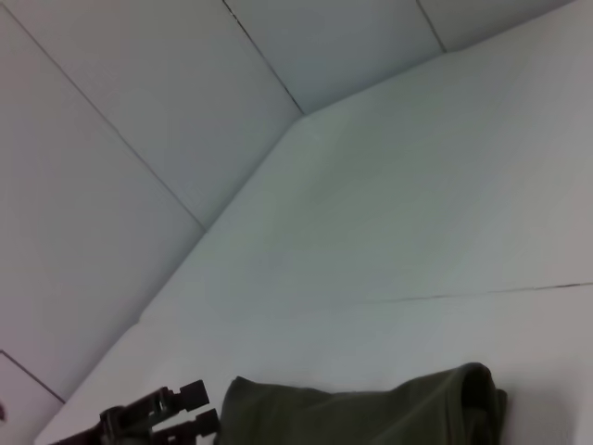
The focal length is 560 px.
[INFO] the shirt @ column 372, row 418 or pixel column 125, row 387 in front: the shirt @ column 372, row 418
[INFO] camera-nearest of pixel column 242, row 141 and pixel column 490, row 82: pixel column 490, row 82
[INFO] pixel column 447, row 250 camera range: 0.541 m
